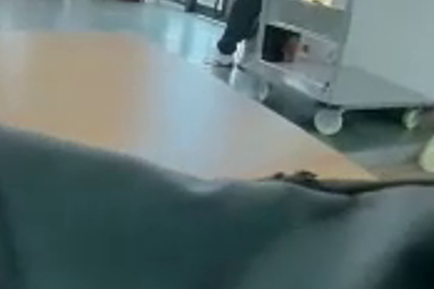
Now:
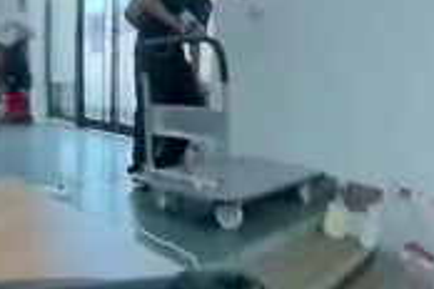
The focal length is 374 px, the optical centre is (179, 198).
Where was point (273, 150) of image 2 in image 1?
[388, 69]
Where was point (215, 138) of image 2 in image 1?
[331, 39]
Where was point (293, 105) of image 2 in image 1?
[419, 26]
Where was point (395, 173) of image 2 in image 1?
out of view
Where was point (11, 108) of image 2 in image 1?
out of view
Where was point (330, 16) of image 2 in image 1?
out of view
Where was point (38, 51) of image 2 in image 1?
out of view
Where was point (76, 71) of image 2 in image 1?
out of view
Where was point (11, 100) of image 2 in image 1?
out of view
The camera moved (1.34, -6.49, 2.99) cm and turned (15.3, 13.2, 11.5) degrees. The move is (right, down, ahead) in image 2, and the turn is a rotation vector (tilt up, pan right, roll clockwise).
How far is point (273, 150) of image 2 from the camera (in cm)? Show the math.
In image 1: (388, 69)
Lens distortion: too large to triangulate
Depth by eye ≈ 265.4 cm
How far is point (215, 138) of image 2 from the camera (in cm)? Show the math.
In image 1: (331, 39)
Lens distortion: too large to triangulate
Depth by eye ≈ 163.9 cm
